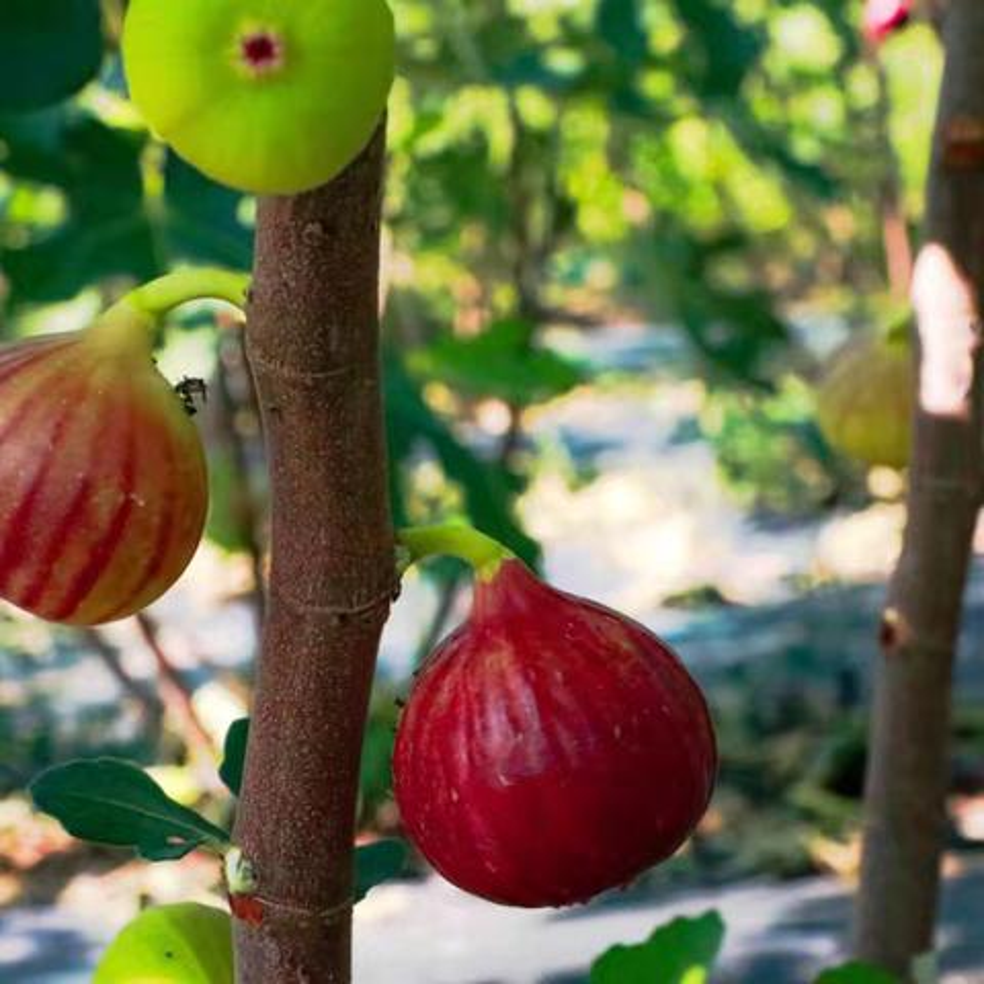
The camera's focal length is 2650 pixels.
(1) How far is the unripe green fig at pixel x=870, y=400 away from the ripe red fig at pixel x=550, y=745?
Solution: ~46.0 centimeters
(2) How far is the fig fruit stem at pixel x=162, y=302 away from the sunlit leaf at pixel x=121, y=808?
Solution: ~9.9 centimeters
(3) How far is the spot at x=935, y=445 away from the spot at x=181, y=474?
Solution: ~31.1 centimeters
